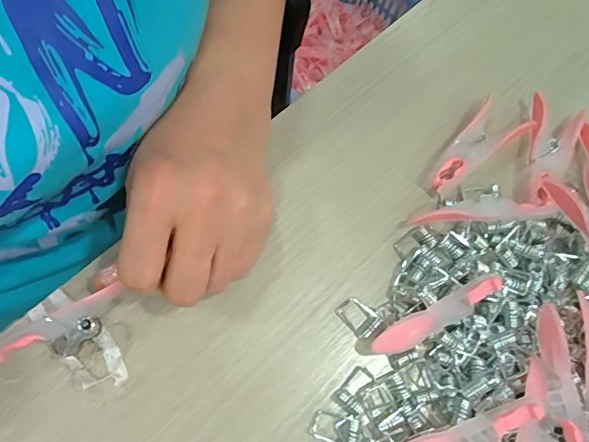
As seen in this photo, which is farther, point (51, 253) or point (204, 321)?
point (51, 253)

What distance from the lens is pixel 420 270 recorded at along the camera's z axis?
26.7 centimetres

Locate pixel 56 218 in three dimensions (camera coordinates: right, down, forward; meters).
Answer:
(-0.130, -0.001, 0.250)

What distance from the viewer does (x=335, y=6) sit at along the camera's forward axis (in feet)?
3.186

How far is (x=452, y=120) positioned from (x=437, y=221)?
7.1cm

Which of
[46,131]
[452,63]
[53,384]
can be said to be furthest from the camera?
[452,63]

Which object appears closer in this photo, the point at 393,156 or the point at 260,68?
the point at 260,68

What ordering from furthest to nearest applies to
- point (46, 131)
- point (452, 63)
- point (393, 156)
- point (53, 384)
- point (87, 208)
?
point (452, 63), point (393, 156), point (87, 208), point (53, 384), point (46, 131)

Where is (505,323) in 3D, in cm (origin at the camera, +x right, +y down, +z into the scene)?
(11.2, 5.5, 25.9)

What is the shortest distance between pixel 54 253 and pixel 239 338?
14.9cm

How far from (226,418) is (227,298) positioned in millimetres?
60

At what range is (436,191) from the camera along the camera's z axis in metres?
0.286

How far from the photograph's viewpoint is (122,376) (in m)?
0.233

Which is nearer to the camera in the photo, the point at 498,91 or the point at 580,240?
the point at 580,240

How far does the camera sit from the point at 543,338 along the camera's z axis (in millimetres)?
254

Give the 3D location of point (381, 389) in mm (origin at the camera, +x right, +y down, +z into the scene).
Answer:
(45, 87, 248)

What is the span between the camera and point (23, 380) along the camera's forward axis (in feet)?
0.741

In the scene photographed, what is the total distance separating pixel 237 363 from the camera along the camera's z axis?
243 mm

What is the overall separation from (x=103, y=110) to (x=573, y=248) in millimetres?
263

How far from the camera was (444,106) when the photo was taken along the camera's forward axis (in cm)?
31.4

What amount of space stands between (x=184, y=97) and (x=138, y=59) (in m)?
0.047

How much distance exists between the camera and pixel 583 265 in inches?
10.87

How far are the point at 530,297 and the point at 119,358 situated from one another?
22.1 cm
